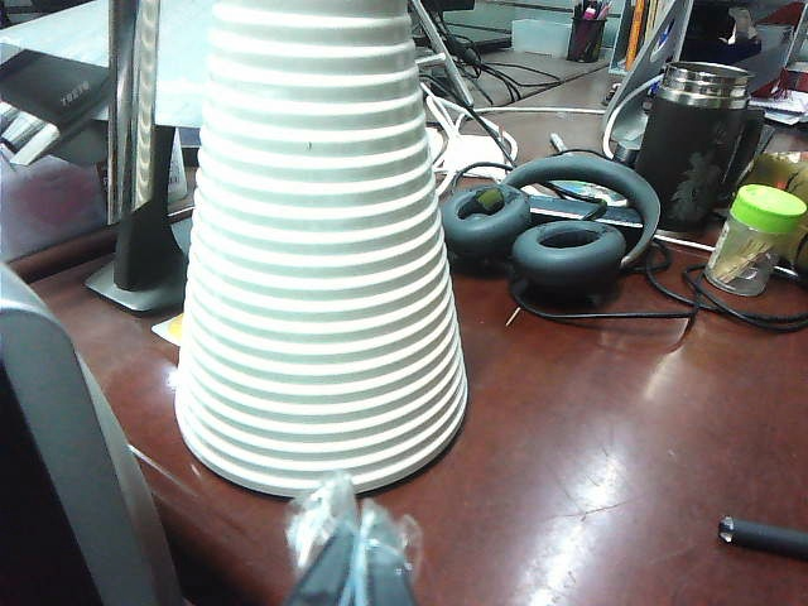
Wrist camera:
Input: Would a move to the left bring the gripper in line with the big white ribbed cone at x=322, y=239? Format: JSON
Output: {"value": true}
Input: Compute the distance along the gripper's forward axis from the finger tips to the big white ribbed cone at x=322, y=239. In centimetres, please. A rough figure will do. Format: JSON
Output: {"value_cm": 14}
